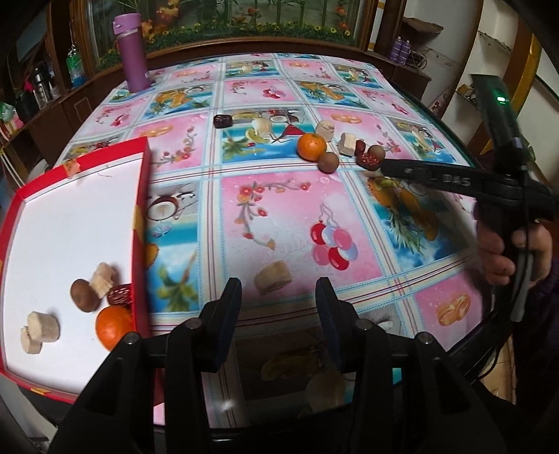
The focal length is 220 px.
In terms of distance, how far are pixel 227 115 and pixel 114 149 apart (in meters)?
0.152

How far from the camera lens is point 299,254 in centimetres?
16.6

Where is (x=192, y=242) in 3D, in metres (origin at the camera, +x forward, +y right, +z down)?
(0.165, -0.069, 0.010)

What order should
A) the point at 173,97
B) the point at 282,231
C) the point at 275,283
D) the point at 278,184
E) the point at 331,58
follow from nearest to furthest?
the point at 275,283, the point at 282,231, the point at 278,184, the point at 173,97, the point at 331,58

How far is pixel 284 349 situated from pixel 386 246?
123 mm

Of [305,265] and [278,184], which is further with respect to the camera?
[278,184]

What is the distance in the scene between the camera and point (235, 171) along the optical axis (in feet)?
0.690

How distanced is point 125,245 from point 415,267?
0.257 m

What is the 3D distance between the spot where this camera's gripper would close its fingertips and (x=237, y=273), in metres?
0.037

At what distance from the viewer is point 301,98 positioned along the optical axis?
1.045 feet

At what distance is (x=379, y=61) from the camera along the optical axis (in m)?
0.984

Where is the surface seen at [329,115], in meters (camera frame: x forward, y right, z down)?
(0.292, 0.081, -0.177)

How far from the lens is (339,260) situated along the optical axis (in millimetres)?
165

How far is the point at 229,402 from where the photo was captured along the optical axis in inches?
4.02

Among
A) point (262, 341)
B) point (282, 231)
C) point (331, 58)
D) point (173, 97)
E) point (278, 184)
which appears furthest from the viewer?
point (331, 58)

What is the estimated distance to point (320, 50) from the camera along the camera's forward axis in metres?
0.961

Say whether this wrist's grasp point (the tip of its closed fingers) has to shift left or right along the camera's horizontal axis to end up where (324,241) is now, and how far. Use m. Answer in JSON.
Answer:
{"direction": "right", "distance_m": 0.039}

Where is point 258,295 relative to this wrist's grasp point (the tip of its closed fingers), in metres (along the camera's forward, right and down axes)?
(0.015, -0.013, 0.011)

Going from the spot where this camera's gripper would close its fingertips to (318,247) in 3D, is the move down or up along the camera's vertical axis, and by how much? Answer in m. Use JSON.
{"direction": "up", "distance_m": 0.021}

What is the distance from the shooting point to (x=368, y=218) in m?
0.190

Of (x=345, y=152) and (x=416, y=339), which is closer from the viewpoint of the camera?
(x=416, y=339)

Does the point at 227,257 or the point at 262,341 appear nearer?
the point at 262,341

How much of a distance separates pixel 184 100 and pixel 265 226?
0.303 m

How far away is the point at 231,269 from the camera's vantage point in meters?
0.155

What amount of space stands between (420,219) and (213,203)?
0.212 meters

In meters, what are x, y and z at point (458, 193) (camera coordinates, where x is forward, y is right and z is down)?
(0.110, 0.128, -0.026)

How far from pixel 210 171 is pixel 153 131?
0.468 feet
